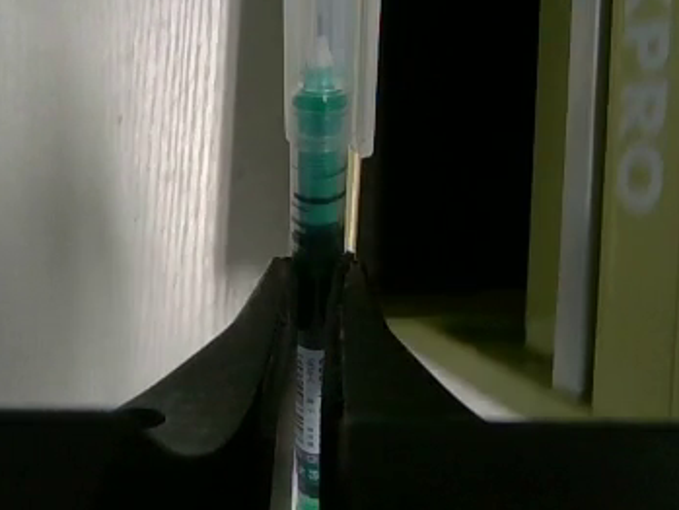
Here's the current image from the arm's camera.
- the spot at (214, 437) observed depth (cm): 6.9
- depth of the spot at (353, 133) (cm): 12.4
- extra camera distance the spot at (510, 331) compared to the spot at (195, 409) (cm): 21.2
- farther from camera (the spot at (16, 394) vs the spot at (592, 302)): spot at (16, 394)
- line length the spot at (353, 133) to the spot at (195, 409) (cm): 5.9
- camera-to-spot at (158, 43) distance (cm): 30.2
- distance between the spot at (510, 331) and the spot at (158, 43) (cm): 17.9
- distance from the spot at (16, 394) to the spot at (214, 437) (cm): 26.5
